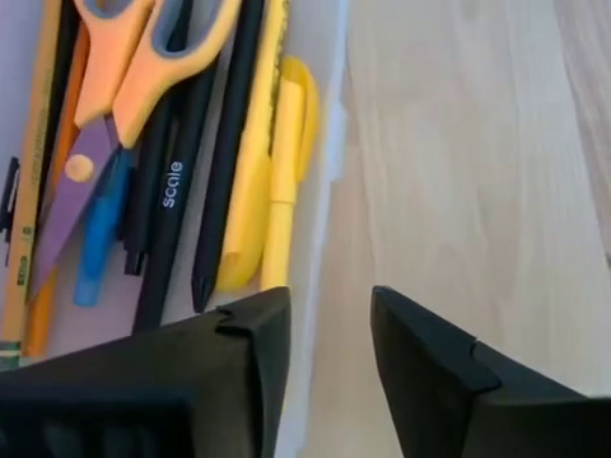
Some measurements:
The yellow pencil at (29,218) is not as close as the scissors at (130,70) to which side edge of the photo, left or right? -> right
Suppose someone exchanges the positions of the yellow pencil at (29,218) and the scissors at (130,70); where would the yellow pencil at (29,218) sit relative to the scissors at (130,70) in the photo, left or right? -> right
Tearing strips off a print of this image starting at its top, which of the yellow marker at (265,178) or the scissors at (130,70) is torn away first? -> the scissors
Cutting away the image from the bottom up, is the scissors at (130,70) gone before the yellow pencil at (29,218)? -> no
